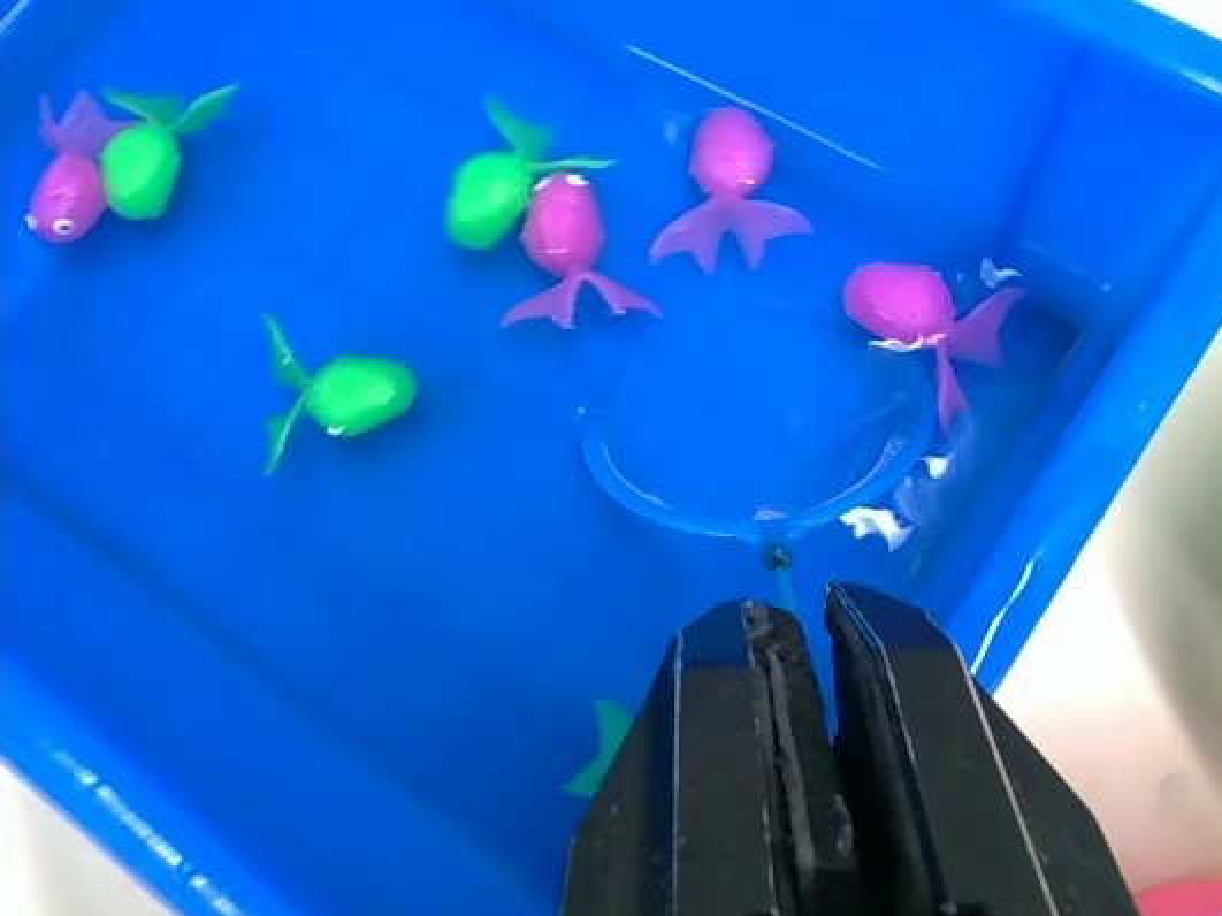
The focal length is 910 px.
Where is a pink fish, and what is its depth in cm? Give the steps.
Location: (732, 148)
Opposite edges: (700, 185), (811, 229)
Size in pixels = sqrt((811 - 700)^2 + (229 - 185)^2) = 119 px
Actual size ≈ 2.7 cm
Distance = focal length * actual size / size in pixels = 910 * 2.7 / 119 = 20.6 cm
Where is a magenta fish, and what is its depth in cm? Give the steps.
Location: (70, 201)
Opposite edges: (68, 240), (86, 94)
Size in pixels = sqrt((86 - 68)^2 + (240 - 94)^2) = 147 px
Actual size ≈ 3.5 cm
Distance = focal length * actual size / size in pixels = 910 * 3.5 / 147 = 21.7 cm
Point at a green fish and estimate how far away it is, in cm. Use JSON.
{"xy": [493, 182], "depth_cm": 19.9}
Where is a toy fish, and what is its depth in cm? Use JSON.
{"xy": [560, 235], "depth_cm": 19.7}
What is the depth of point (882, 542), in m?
0.185
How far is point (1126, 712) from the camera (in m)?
0.193
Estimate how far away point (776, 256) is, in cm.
20.1
